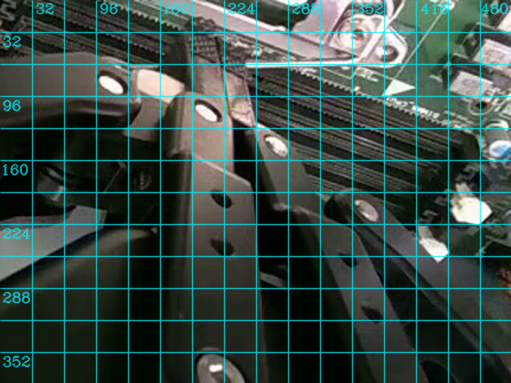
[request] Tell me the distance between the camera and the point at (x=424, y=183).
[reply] The point at (x=424, y=183) sits about 205 mm away.
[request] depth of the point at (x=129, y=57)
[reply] 179 mm or so.
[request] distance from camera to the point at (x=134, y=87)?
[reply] 113 mm from the camera.
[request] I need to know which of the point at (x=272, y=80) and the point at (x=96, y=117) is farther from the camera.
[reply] The point at (x=272, y=80) sits farther back.
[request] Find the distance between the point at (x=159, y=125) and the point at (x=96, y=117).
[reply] Just about 16 mm.
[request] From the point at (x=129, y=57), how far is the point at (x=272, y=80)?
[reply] My estimate is 41 mm.
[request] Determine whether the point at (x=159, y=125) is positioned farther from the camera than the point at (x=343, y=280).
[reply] yes
